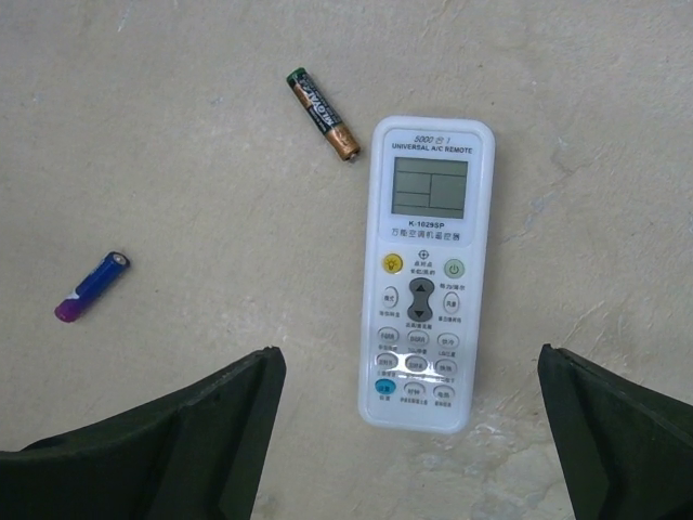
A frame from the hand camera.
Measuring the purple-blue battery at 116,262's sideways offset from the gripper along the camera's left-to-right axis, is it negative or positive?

negative

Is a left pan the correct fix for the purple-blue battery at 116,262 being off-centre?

yes

